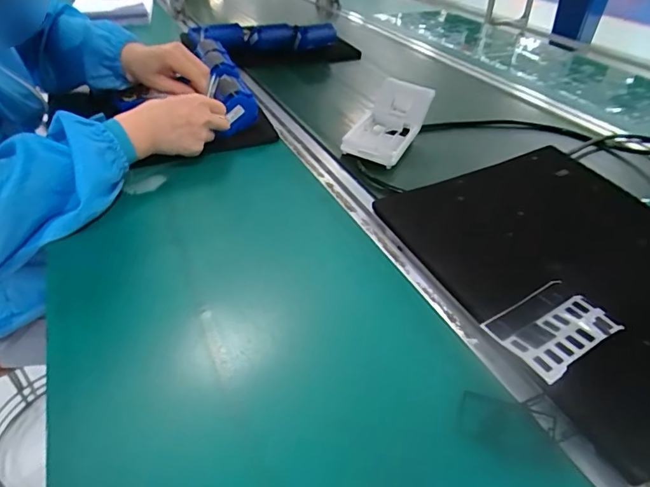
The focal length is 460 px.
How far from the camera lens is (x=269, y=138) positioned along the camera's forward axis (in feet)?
2.084

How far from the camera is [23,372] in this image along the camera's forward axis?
106.2 centimetres

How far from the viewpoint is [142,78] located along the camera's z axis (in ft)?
2.116

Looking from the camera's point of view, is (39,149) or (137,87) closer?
(39,149)

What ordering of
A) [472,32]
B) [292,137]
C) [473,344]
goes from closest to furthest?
[473,344]
[292,137]
[472,32]

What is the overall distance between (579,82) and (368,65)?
402 millimetres

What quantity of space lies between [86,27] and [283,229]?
435 mm

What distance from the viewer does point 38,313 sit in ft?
1.985

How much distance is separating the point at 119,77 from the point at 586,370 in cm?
67.7

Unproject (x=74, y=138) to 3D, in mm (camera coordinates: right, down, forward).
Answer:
(-256, -107, 473)

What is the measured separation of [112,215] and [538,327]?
438 mm

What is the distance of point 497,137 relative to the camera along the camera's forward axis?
2.232ft

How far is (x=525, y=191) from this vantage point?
0.500 meters

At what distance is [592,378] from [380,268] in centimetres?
19.3

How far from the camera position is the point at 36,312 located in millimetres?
603

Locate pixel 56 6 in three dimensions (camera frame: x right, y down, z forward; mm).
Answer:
(-410, -363, 709)

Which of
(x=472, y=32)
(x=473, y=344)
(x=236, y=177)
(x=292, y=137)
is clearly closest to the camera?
(x=473, y=344)

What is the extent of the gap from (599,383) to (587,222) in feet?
0.657

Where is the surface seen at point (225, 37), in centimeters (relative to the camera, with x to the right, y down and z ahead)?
(-19.8, -41.0, 92.4)

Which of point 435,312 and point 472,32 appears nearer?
point 435,312

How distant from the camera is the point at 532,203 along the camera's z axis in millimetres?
485

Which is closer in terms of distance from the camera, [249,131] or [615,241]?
[615,241]

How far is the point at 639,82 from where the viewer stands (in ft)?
2.755
